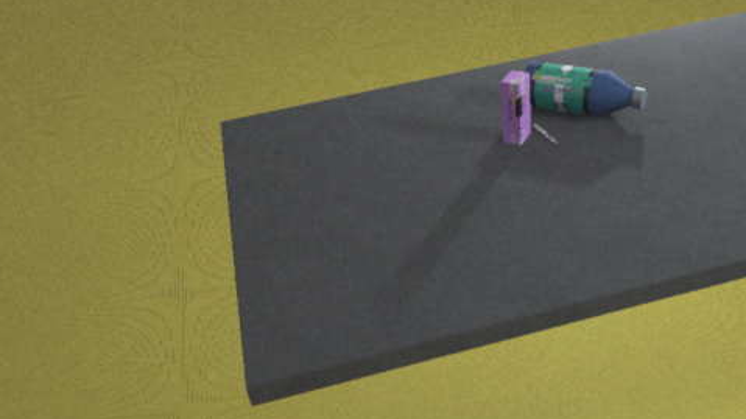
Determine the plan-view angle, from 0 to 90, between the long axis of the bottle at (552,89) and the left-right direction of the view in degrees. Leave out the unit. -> 32
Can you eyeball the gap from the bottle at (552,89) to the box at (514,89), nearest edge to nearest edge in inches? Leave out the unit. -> 2.2
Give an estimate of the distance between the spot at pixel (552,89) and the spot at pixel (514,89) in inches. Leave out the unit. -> 4.2
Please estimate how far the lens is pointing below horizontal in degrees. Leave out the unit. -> 34
